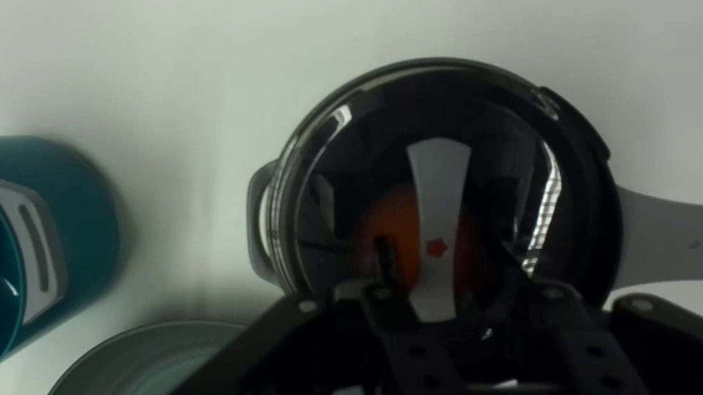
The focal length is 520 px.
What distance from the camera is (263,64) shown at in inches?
10.47

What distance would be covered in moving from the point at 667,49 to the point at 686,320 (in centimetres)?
16.2

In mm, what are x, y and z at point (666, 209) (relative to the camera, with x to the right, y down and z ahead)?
(101, 4, 170)

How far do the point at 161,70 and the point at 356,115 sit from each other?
16.2 cm

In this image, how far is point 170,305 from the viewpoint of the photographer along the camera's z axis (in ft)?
0.993

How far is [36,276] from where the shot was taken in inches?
8.65

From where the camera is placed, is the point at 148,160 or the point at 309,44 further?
the point at 148,160

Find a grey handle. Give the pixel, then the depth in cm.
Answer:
(441, 187), 15.8 cm

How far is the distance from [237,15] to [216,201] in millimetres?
98

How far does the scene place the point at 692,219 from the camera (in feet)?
0.556

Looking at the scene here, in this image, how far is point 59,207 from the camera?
0.786 ft

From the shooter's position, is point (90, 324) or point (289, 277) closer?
point (289, 277)

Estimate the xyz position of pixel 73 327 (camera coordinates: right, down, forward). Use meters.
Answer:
(-0.173, 0.081, 0.319)

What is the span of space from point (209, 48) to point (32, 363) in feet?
0.773

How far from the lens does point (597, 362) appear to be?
0.309ft

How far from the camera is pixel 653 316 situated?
115 mm

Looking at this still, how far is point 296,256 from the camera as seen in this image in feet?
0.567
